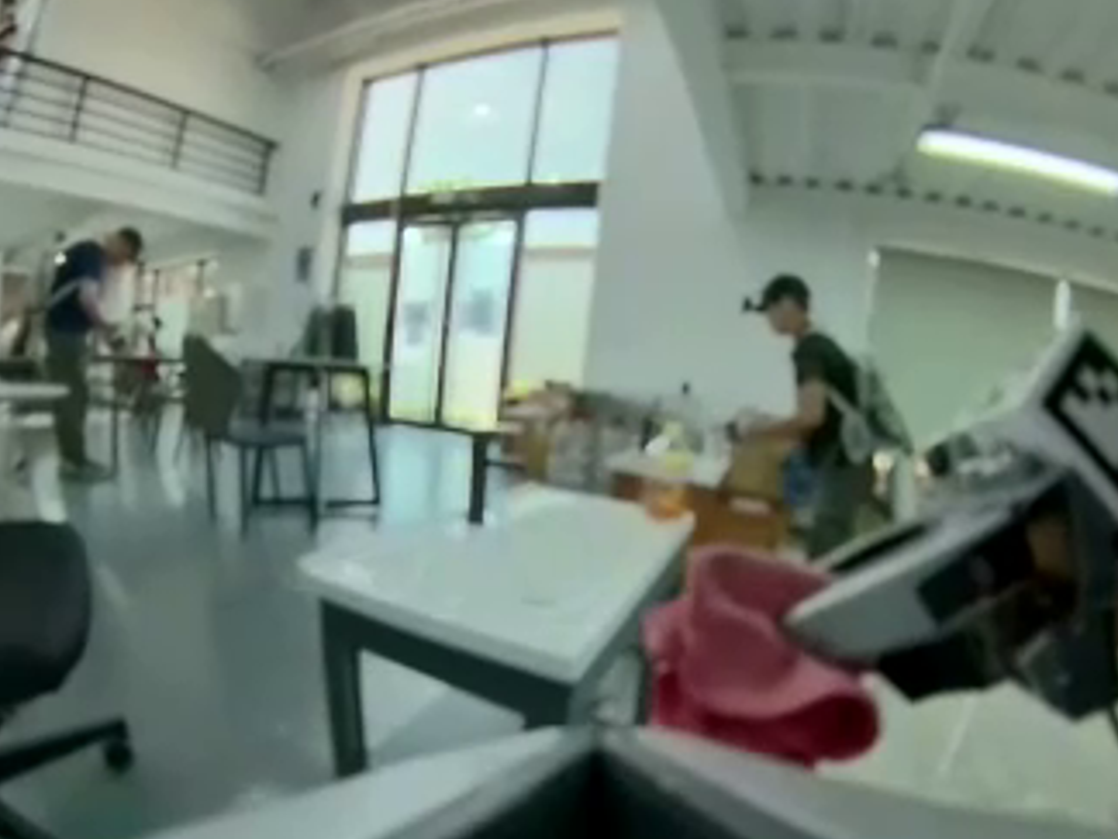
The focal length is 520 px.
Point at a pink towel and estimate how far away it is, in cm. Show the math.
Pixel: (733, 681)
Edges: (646, 621), (859, 681)
Apparent span = sqrt((859 - 646)^2 + (681 - 621)^2) = 221 px
Physical span ≈ 8.2 cm
Depth = focal length * physical span / apparent span = 520 * 8.2 / 221 = 19.3 cm
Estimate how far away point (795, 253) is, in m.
3.80
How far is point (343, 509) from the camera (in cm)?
243.9
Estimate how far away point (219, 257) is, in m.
5.29
